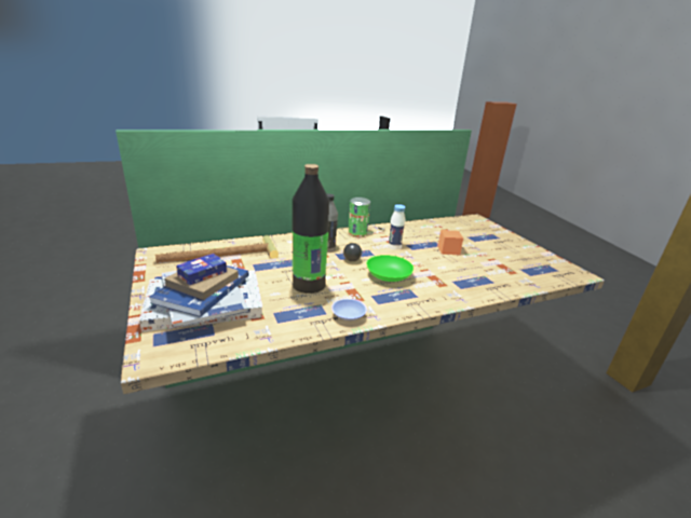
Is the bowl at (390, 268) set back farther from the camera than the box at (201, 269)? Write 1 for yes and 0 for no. 1
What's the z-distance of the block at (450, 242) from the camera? 122.1 cm
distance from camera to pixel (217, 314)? 81.9 cm
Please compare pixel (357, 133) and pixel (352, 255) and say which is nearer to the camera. Pixel (352, 255)
